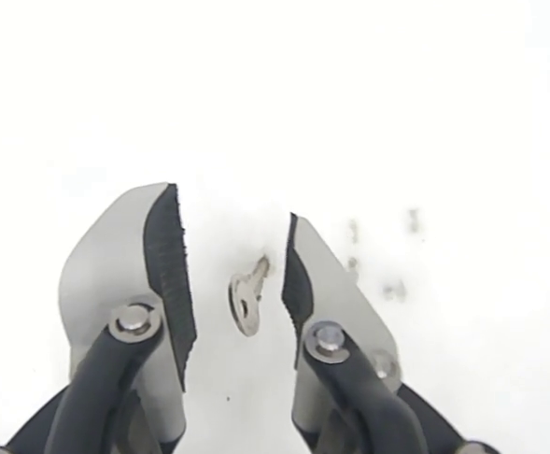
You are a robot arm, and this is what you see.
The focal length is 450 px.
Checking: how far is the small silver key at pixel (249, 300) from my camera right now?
6.2 inches
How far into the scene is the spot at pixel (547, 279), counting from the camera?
7.1 inches
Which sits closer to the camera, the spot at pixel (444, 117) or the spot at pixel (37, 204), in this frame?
the spot at pixel (37, 204)
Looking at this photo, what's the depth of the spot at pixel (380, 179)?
6.6 inches
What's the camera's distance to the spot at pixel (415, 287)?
6.7 inches
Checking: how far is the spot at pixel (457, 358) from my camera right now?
6.9 inches
